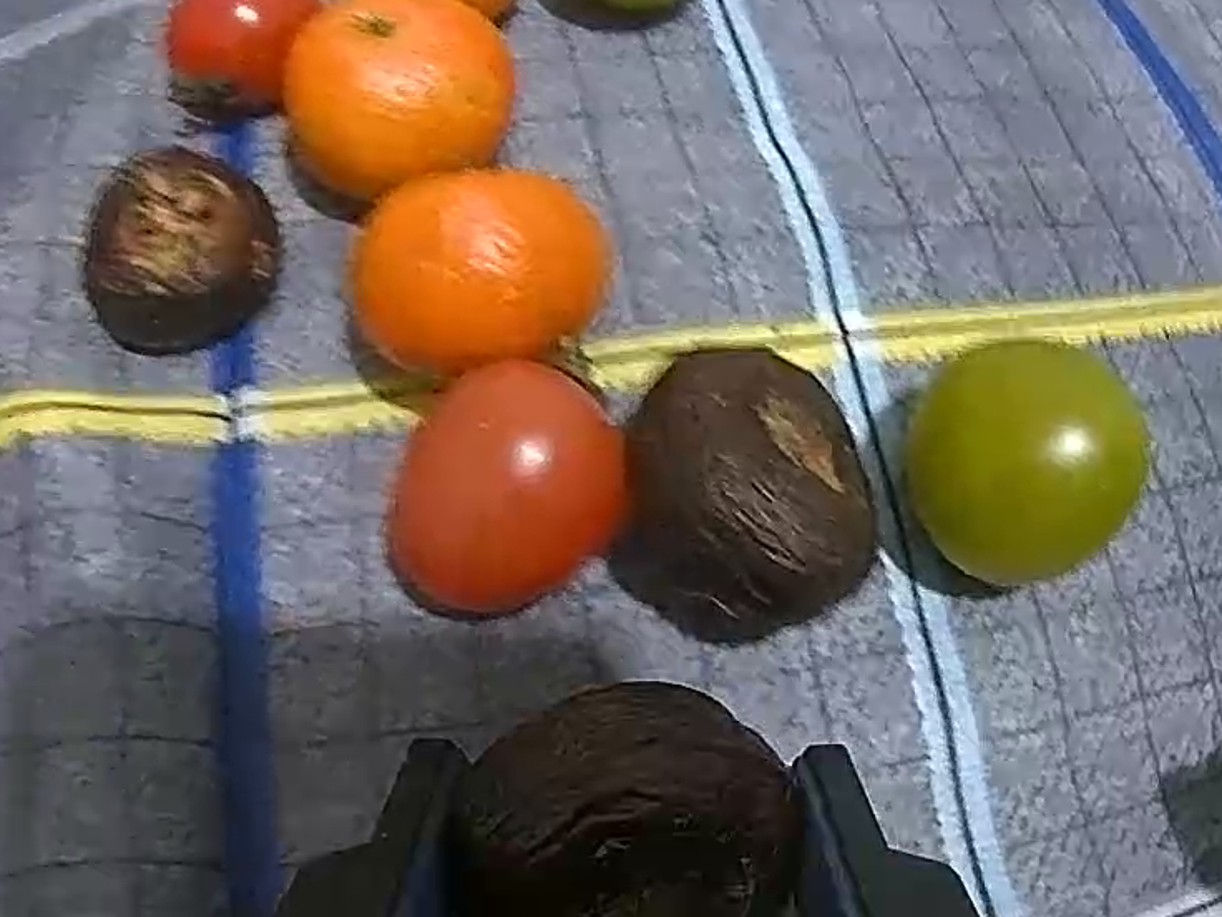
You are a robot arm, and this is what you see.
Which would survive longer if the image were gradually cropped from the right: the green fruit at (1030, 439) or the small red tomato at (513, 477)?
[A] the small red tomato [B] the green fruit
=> [A]
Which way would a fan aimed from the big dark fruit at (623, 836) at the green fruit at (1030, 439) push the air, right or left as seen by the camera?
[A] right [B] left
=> [A]
